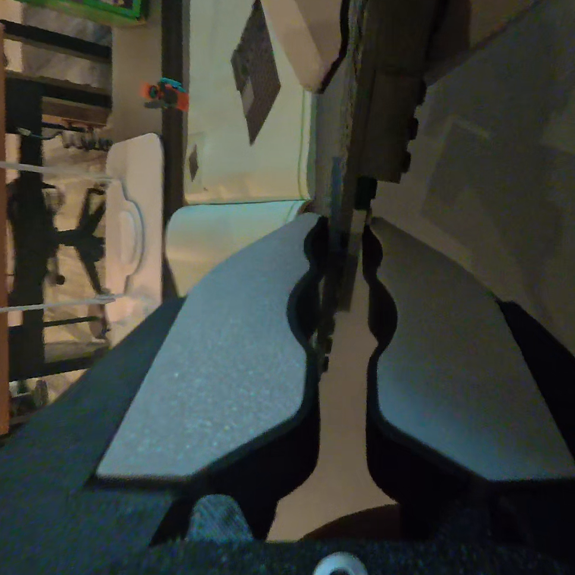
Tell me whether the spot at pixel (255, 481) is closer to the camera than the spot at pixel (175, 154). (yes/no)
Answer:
Yes.
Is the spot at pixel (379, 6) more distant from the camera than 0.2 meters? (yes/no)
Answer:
No.
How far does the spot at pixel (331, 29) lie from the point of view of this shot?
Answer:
Its depth is about 0.101 meters.
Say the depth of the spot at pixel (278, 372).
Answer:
Approximately 0.080 meters.
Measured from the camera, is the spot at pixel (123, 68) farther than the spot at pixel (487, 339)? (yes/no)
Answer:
Yes.
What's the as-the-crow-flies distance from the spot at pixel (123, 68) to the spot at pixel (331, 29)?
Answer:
roughly 0.560 meters
